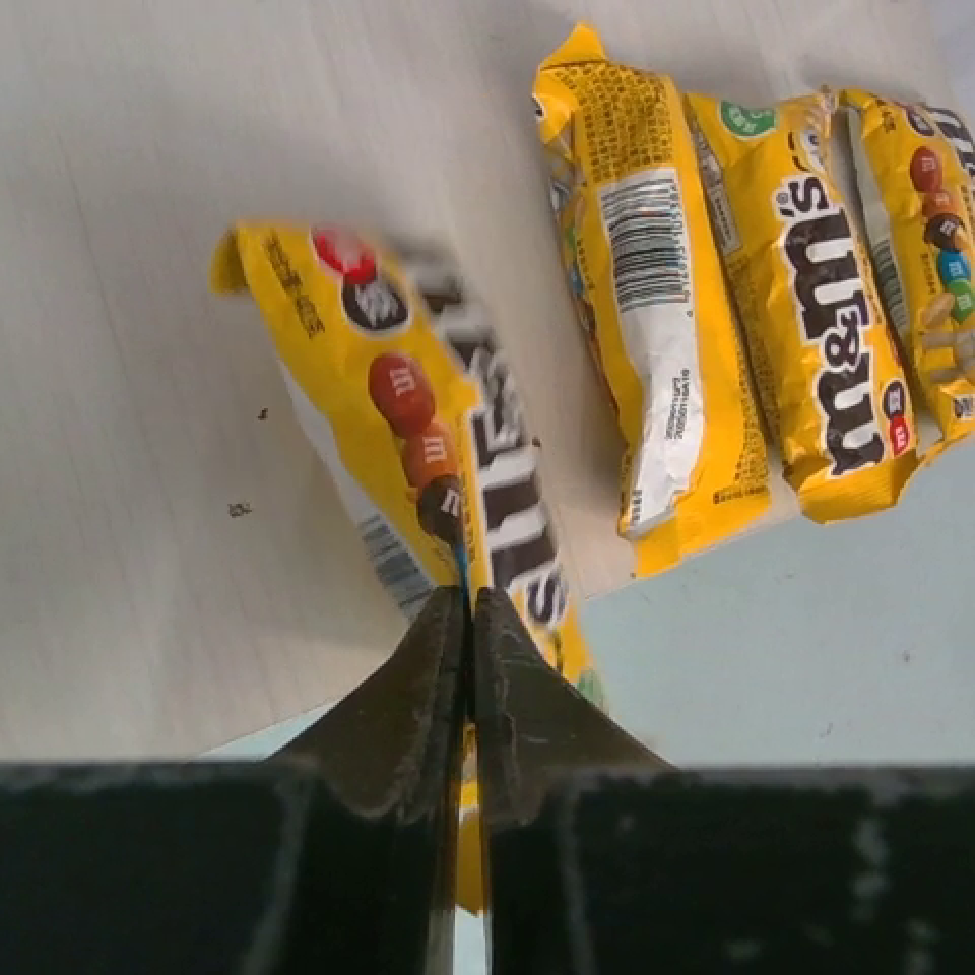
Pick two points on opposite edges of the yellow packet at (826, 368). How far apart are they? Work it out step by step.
Physical size ≈ 11.5 cm
Edge pixels: (760, 111), (863, 512)
Apparent size = √((863 − 760)² + (512 − 111)²) = 414 px
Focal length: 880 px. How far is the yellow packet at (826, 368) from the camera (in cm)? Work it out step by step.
Depth = focal length × physical size / apparent size = 880 × 11.5 / 414 = 24.4 cm
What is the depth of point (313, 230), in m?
0.147
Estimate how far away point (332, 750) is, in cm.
7.8
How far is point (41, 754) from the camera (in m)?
0.155
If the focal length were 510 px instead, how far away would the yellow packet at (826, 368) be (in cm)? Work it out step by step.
Depth = focal length × physical size / apparent size = 510 × 11.5 / 414 = 14.2 cm
